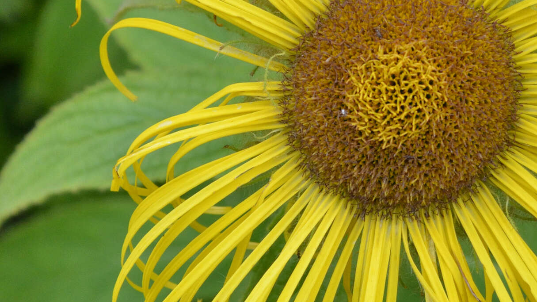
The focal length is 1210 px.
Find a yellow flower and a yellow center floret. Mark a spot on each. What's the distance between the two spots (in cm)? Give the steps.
Yellow flower: at (411, 147), depth ≈ 15.7 cm
Yellow center floret: at (401, 96), depth ≈ 15.6 cm
Offset across the image ≈ 0.7 cm
Depth offset = 15.7 - 15.6 = 0.1 cm
Straight-line distance = sqrt(offset across the image^2 + depth offset^2) = sqrt(0.7^2 + 0.1^2) = 0.7 cm
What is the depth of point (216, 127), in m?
0.153
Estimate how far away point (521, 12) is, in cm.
15.9
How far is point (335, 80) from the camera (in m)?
0.159
